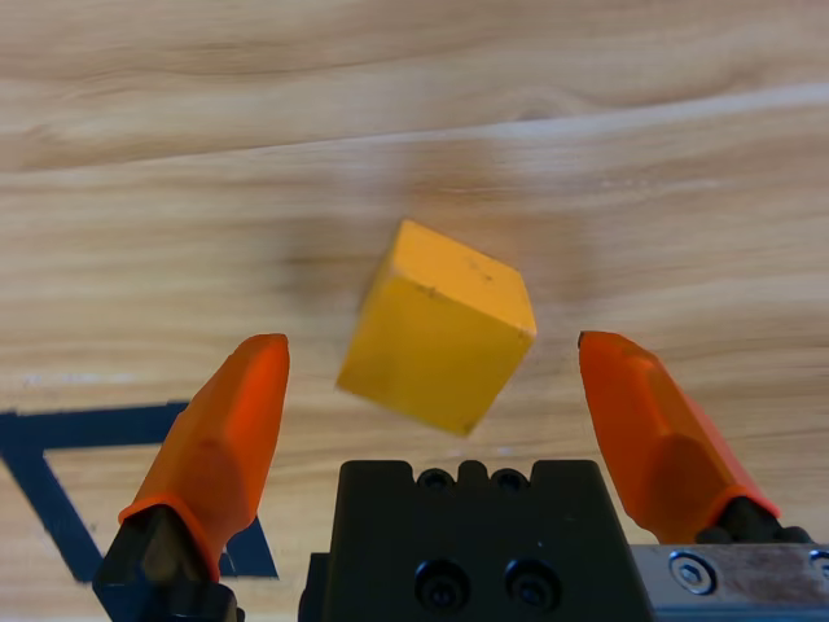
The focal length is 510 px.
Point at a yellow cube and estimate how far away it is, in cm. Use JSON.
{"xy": [441, 342], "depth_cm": 12.5}
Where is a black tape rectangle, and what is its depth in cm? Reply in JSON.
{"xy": [52, 481], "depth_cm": 21.3}
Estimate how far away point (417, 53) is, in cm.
13.1
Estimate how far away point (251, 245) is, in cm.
15.9
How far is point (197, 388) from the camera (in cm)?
18.6
